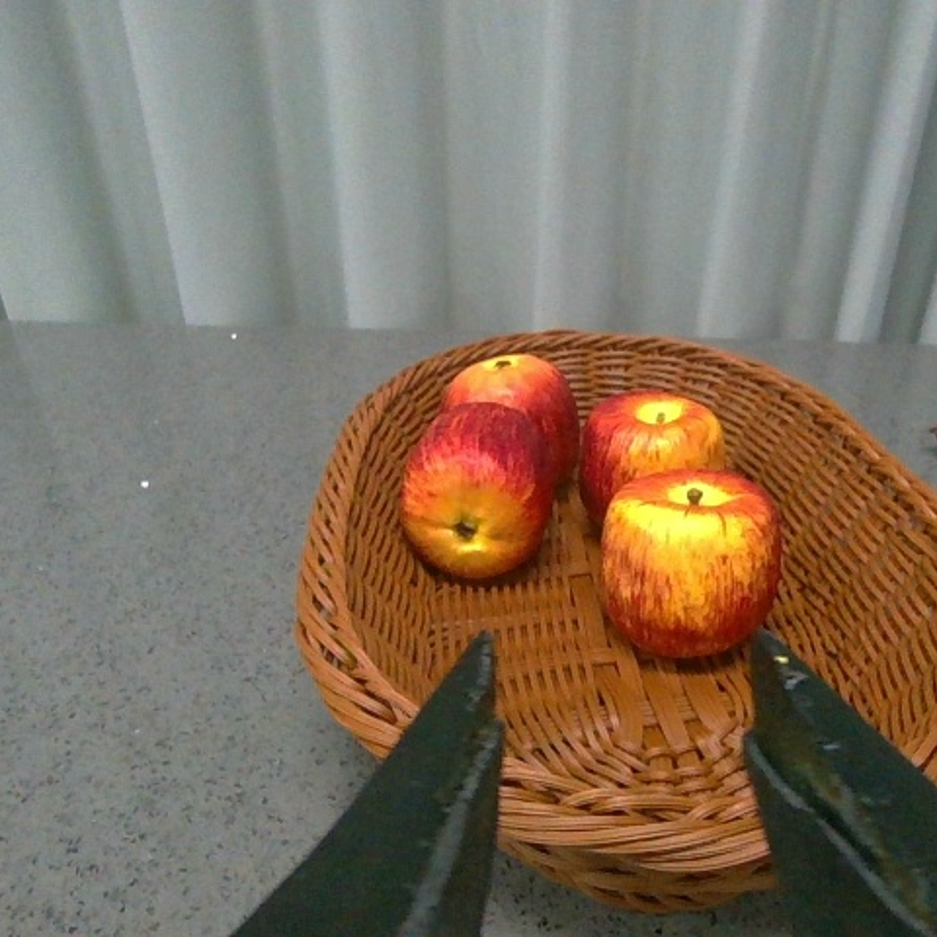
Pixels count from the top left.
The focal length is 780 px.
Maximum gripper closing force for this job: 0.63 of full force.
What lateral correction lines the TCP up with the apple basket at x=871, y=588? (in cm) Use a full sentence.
Measured left/right from the fingertips, the apple basket at x=871, y=588 sits 11.9 cm right.
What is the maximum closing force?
The maximum closing force is 0.63 of full force.
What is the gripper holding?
Nothing, its jaws are open.
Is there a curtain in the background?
Yes, a pale grey curtain hangs in the background.
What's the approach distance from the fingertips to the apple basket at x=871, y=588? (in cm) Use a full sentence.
The apple basket at x=871, y=588 lies ahead of the gripper tips, along the gripper axis, by 15.9 cm.
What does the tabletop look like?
It is a grey, speckled surface.
